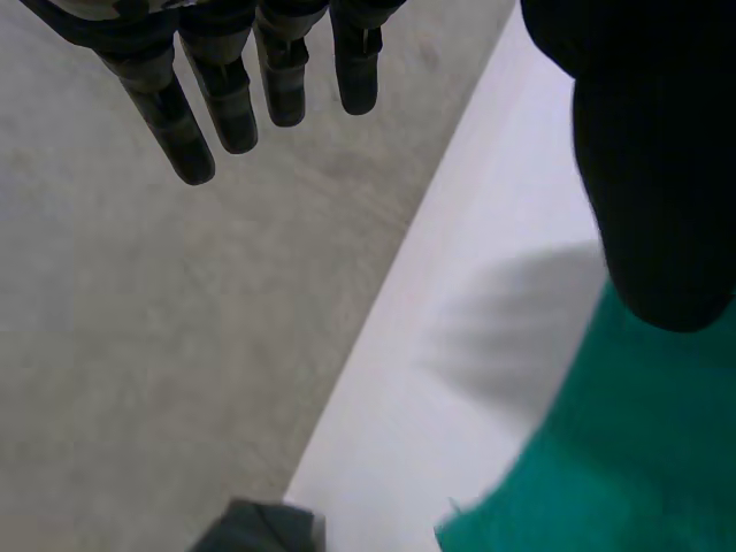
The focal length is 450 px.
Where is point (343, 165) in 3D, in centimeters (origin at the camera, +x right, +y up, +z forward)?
(-3.1, 13.8, 54.4)

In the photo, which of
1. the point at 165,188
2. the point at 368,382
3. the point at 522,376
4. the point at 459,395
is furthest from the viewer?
the point at 165,188

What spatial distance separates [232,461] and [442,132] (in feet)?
1.535

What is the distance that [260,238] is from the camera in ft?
1.695

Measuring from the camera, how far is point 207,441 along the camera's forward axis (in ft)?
1.623

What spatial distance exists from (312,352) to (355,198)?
7.52 inches

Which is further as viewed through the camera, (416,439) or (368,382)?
(368,382)

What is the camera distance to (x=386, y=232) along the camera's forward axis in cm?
55.4

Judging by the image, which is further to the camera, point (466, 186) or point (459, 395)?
point (466, 186)

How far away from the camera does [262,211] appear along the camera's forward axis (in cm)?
51.8

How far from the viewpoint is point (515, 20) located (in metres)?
0.557

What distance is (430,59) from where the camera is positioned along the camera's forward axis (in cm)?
57.7

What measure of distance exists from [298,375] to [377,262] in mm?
163

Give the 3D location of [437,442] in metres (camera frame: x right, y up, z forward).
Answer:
(0.038, -0.089, 0.247)

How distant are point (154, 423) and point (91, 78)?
37.6cm

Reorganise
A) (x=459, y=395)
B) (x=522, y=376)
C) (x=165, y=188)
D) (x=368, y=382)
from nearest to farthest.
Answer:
(x=522, y=376) < (x=459, y=395) < (x=368, y=382) < (x=165, y=188)

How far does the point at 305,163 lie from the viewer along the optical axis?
0.532 metres

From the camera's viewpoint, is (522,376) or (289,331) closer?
(522,376)

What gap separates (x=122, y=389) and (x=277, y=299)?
7.39 inches

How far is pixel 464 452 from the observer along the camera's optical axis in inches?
8.64

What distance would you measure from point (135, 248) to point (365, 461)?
33.7 cm

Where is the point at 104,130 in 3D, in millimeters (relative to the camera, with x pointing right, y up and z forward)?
(-284, 160, 479)

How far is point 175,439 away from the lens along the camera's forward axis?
487mm
